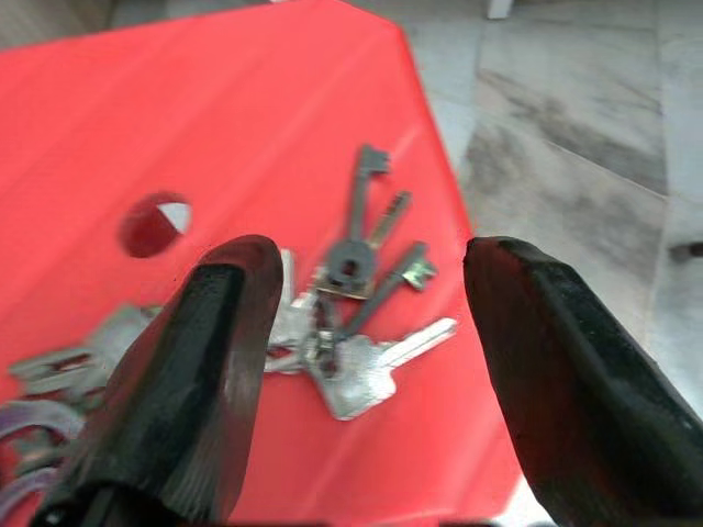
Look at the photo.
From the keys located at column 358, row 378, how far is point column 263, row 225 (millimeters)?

72 millimeters

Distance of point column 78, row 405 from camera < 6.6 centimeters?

no

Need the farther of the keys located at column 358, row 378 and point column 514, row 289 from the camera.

the keys located at column 358, row 378

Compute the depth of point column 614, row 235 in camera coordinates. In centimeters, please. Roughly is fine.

65 centimeters

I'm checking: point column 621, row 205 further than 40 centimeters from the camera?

yes

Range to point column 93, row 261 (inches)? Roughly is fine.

7 inches

